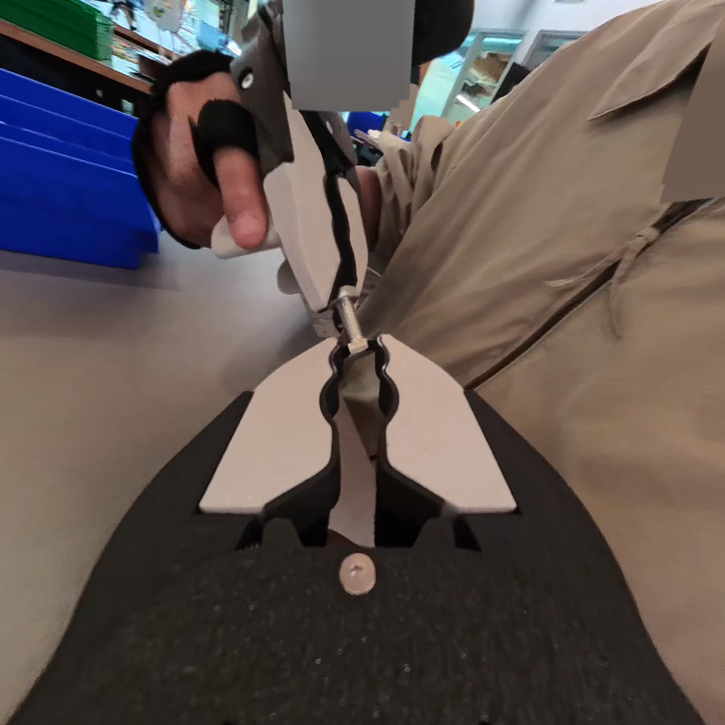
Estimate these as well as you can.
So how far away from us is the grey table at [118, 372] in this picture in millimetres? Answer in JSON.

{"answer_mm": 234}

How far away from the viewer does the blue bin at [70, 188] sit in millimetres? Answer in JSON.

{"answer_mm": 261}

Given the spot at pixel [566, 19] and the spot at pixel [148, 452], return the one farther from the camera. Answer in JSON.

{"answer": "spot at pixel [566, 19]"}

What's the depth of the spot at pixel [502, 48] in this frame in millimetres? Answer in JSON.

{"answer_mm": 3653}

